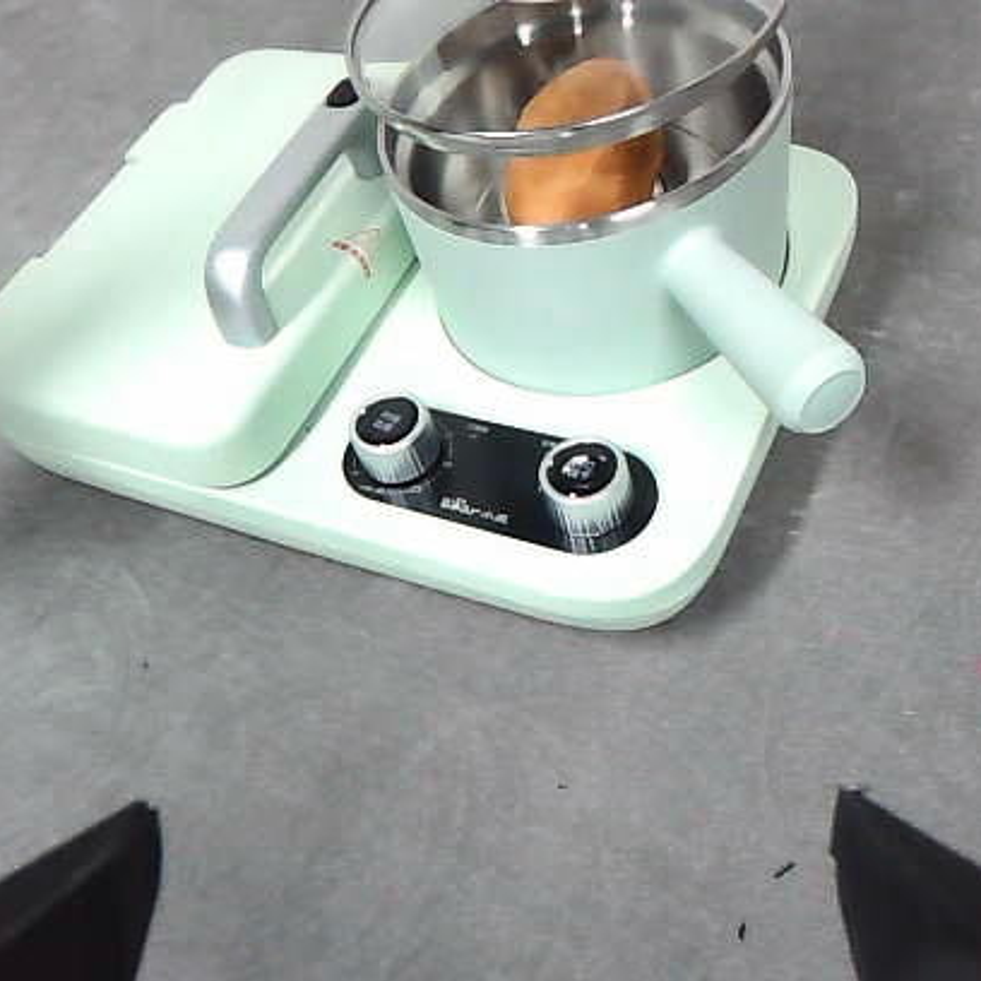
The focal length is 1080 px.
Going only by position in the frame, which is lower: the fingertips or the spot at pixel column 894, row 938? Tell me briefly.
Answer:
The spot at pixel column 894, row 938 is lower in the frame.
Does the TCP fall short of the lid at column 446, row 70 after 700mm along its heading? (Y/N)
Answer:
N
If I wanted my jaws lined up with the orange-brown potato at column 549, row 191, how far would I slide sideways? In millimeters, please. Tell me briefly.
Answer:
Best guess: 20mm to the right.
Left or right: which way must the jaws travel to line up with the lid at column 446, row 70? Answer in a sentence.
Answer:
That's left.
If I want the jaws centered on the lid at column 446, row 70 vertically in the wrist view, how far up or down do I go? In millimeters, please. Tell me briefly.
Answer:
Approximately 102mm up.
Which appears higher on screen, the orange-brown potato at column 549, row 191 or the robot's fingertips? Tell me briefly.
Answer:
The orange-brown potato at column 549, row 191 is higher in the image.
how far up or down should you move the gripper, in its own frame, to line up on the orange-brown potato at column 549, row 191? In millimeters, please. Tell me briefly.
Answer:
59mm up.
